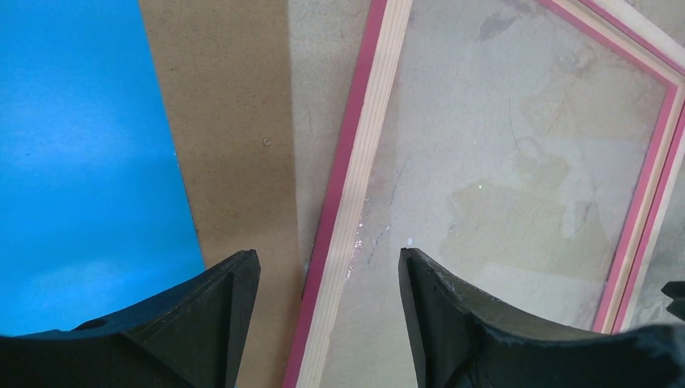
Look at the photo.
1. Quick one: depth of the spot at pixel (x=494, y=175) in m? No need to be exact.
0.25 meters
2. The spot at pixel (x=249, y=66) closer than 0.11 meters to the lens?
no
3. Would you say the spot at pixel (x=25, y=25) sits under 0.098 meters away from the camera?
no
